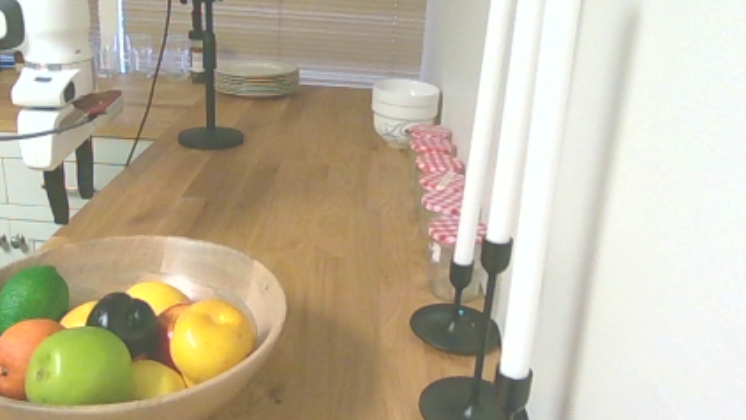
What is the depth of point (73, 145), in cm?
92.9
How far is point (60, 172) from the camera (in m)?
0.91
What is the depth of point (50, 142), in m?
0.85
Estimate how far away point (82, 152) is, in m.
1.00
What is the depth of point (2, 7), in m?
0.84
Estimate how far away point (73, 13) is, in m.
0.86
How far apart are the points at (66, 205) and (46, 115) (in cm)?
14.4
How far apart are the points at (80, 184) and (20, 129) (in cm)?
18.7
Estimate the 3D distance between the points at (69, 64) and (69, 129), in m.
0.09
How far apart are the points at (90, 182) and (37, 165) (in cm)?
16.5
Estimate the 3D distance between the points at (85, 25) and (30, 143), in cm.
16.6
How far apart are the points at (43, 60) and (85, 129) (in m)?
0.13
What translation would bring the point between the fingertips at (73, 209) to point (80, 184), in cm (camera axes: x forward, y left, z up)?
3.0, 0.0, 3.5
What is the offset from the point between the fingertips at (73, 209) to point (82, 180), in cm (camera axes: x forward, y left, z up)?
2.8, -0.3, 4.0
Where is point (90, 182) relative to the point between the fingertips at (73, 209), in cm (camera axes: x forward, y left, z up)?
3.1, -1.5, 3.7
